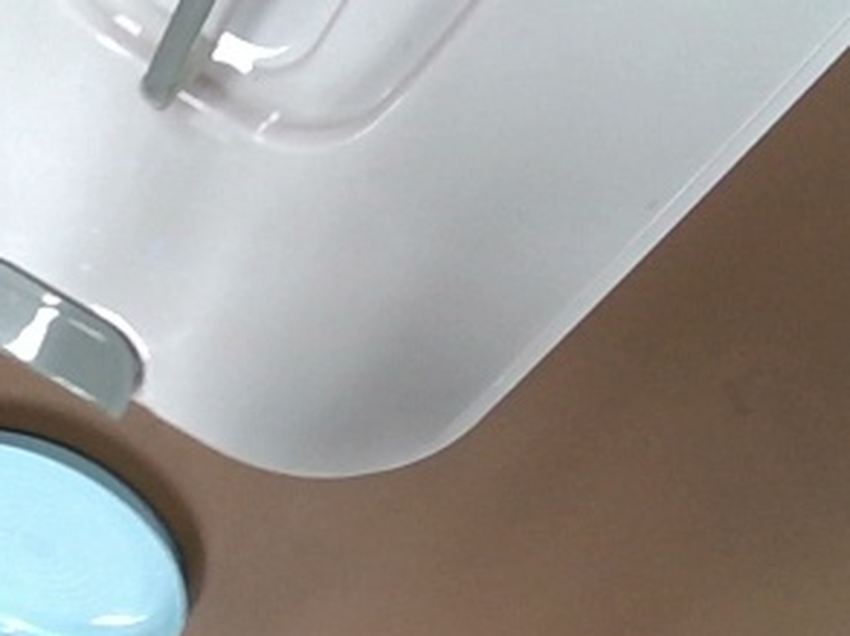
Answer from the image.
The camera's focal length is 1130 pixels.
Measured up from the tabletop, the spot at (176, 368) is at 15.5 cm.
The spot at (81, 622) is 0.0 cm above the tabletop.
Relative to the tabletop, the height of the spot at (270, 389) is 15.5 cm.
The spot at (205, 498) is 0.0 cm above the tabletop.
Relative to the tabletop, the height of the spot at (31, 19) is 15.4 cm.
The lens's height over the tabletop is 40.4 cm.
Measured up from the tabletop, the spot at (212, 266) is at 15.4 cm.
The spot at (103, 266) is 15.5 cm above the tabletop.
